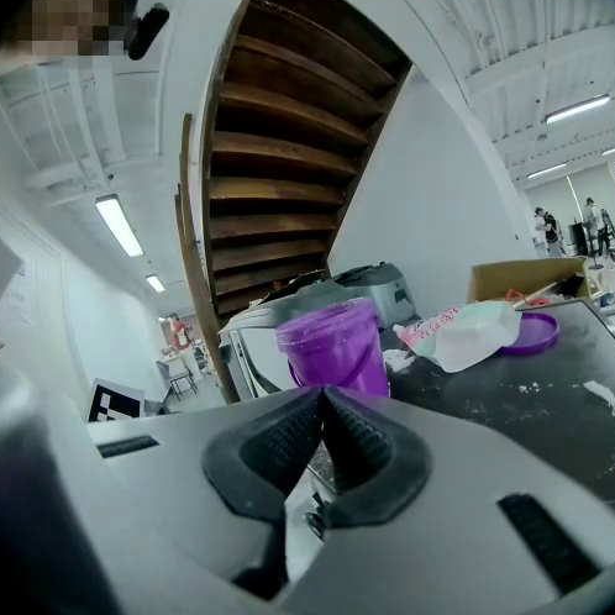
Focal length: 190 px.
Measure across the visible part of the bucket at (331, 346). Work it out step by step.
Physical size ≈ 12.8 cm
Opposite edges: (289, 359), (380, 346)
Size in the image = √((380 - 289)² + (359 - 346)²) = 92 px
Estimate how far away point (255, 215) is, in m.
1.296
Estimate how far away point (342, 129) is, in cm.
105.6
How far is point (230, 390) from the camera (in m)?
1.386
